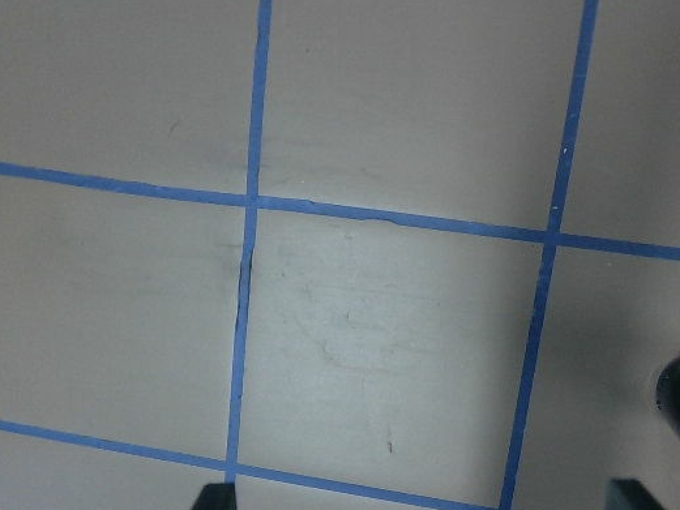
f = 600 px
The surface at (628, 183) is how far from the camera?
44.3 centimeters

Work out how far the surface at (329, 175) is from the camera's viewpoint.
48.4 centimeters

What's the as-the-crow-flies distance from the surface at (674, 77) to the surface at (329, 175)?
26.4 centimeters

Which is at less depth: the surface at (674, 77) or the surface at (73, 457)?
the surface at (674, 77)

